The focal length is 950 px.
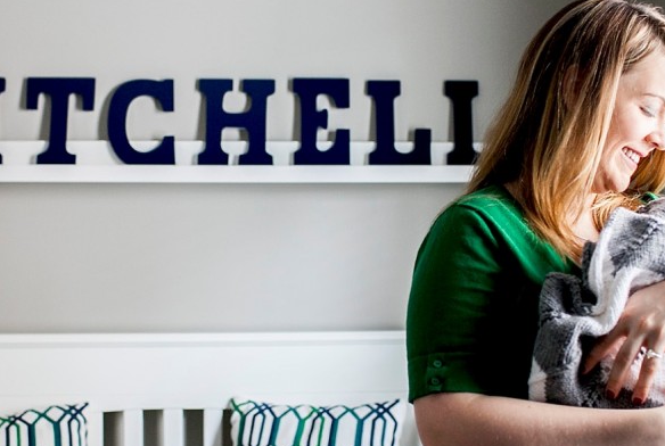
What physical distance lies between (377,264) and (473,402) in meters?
1.41

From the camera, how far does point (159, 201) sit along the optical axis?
2.25 metres

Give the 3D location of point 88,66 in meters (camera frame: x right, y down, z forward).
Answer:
(-0.57, -0.37, 2.22)

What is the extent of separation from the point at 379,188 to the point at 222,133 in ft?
1.29

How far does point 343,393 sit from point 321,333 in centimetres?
15

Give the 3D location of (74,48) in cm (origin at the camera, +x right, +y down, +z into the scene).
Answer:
(-60, -41, 222)

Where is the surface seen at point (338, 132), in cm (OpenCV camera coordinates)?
(1, -21, 222)

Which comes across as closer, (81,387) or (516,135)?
(516,135)

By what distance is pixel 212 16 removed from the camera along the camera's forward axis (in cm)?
222

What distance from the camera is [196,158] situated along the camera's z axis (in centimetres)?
222

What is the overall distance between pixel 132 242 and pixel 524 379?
1.49m

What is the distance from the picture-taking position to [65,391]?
217cm

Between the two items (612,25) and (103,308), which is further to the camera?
(103,308)

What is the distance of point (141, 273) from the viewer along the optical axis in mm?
2246

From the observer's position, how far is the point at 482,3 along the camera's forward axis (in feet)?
7.42

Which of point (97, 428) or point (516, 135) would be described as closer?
point (516, 135)

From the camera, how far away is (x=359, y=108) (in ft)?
7.40

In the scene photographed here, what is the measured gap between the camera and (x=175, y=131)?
2234 mm

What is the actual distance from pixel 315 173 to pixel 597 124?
1.28 meters

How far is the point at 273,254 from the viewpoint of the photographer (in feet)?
7.42

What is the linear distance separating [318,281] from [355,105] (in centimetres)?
43
